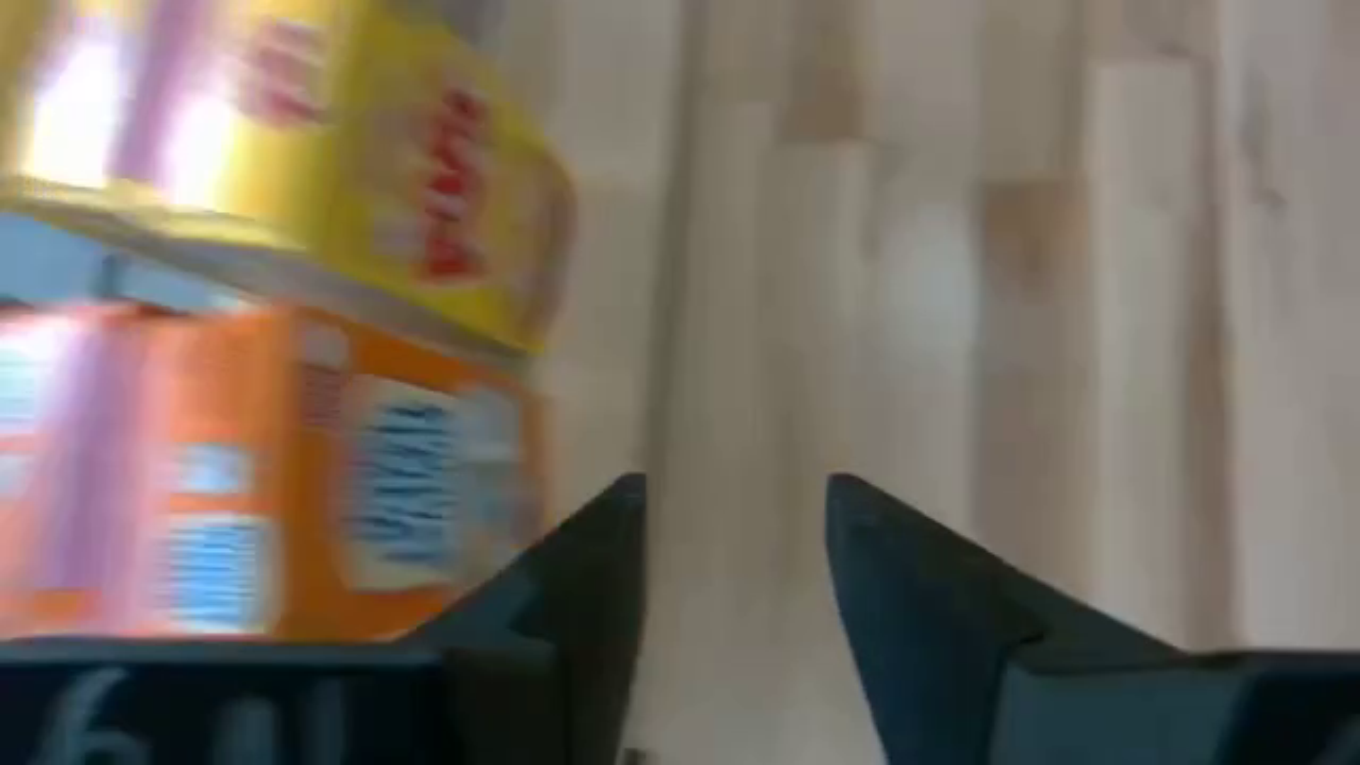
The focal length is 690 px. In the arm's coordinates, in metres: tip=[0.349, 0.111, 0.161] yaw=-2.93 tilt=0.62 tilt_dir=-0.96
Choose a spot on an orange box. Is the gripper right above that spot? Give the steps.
Orange box: at (343, 498)
Going straight down, the gripper lands at: (829, 529)
Gap right in the image: about -0.088 m
Gap up in the image: about 0.005 m
Image right, in the arm's axes = (cos(yaw), sin(yaw)) = (cos(-2.93), sin(-2.93)) = (-0.978, -0.210)
Image up, in the arm's axes = (-sin(yaw), cos(yaw)) = (0.210, -0.978)
Move = gap right * image right + gap up * image up = -0.088 * (-0.978, -0.210) + 0.005 * (0.210, -0.978) = (0.087, 0.014) m
Target = tip + move = (0.349, 0.111) + (0.087, 0.014) = (0.436, 0.125) m
Distance to move = sqrt(0.087^2 + 0.014^2) = 0.088 m
Lined up (within 0.02 m)? 0.088 >= 0.02, so no
